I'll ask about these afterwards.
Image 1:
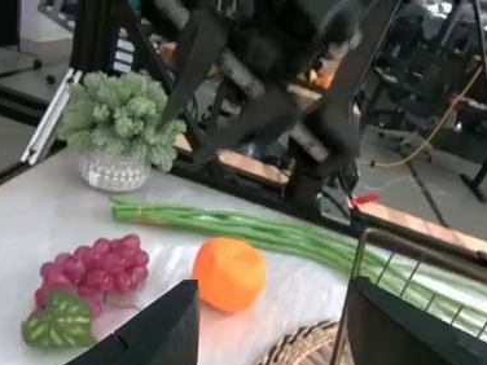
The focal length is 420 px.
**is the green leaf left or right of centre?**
left

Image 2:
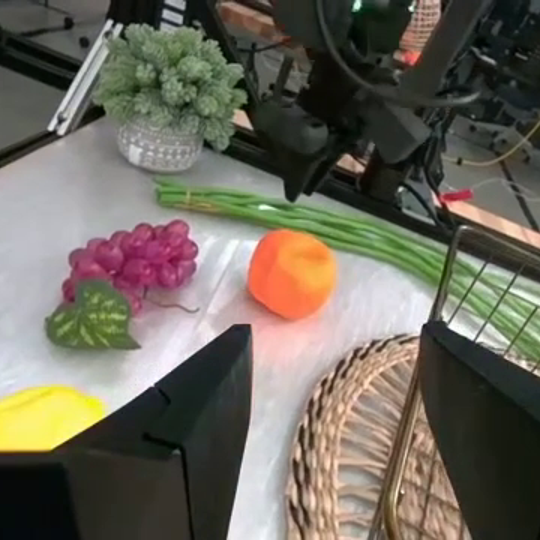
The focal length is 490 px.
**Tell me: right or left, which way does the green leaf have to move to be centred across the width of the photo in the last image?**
right

